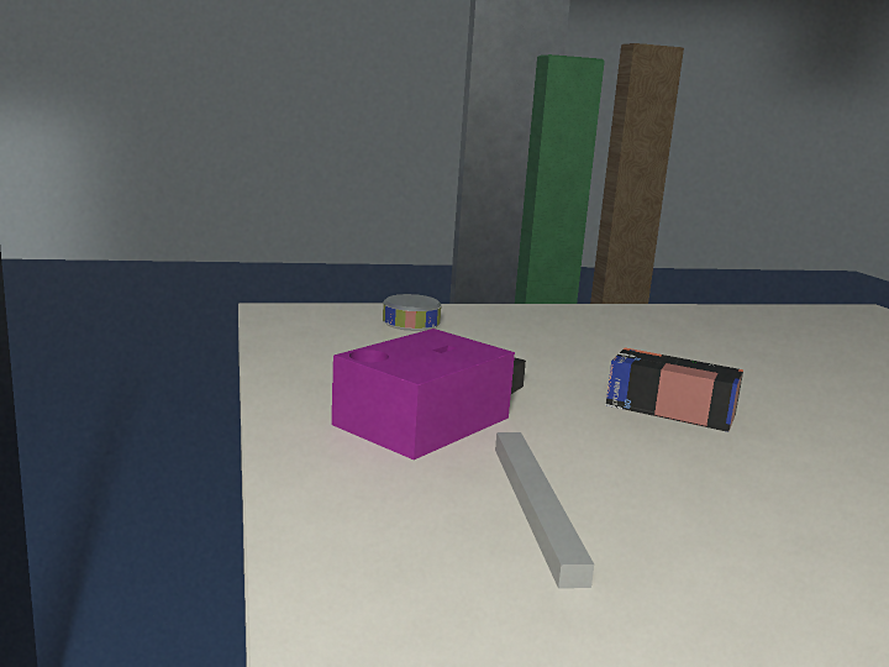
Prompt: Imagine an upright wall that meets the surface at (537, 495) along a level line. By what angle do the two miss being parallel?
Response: 90 degrees

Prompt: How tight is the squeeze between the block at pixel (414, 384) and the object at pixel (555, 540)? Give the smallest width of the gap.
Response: 3.9 centimetres

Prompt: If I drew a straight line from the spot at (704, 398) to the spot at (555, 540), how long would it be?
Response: 35.2 centimetres

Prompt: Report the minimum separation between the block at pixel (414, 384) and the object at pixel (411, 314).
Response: 23.7 centimetres

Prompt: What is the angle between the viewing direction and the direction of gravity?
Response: 74 degrees

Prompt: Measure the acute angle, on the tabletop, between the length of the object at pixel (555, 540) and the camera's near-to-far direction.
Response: 9 degrees

